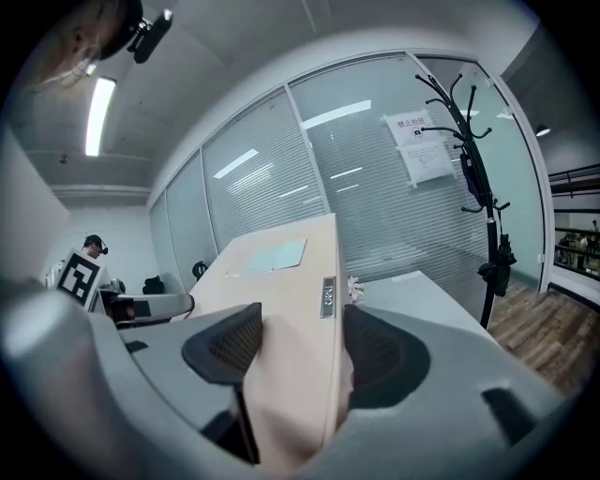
**Tell me how far into the scene the spot at [232, 187] sits, measured from the camera. Spell it out.**
One hundred ten centimetres

**Which one is less deep in the scene, the spot at [352, 283] or the posted sheets at [419, 145]? (Use n/a if it's out of view.)**
The spot at [352, 283]

